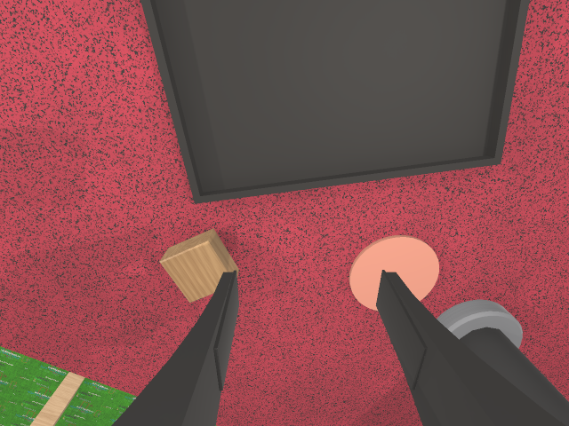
> whether the spot at pixel (356, 248) is farther from the viewer than the tray at (333, 89)
Answer in JSON.
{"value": true}
> Who is nearer to the camera, the block at (198, 264) or the spot at pixel (45, 353)? Answer in JSON.
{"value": "block at (198, 264)"}
> How far off is the block at (198, 264) from the tray at (333, 89)? Measure in centimetres. Answer in JSON.
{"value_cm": 17.4}
